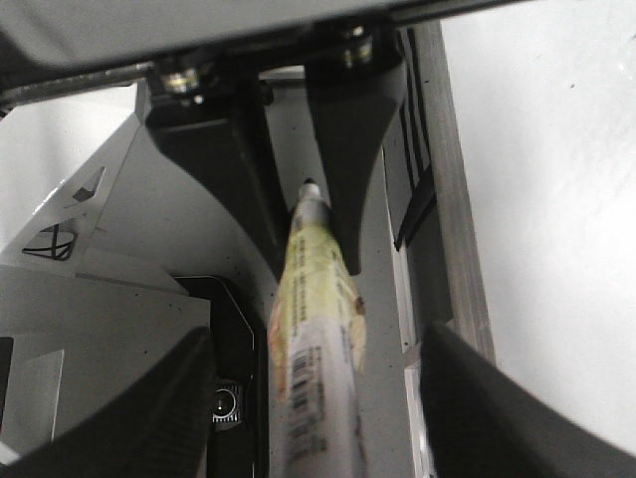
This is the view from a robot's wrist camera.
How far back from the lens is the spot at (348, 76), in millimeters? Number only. 116
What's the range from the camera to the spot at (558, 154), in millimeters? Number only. 251
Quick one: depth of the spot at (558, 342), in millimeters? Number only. 235
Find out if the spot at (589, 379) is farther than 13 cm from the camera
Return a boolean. True
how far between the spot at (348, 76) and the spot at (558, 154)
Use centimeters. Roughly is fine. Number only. 18
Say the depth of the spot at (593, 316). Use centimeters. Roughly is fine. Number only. 23
